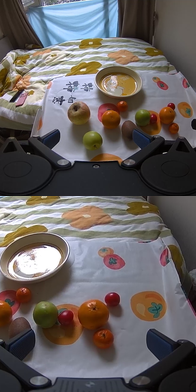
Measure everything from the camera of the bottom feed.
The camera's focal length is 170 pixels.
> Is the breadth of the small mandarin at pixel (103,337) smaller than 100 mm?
yes
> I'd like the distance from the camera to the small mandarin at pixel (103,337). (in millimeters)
312
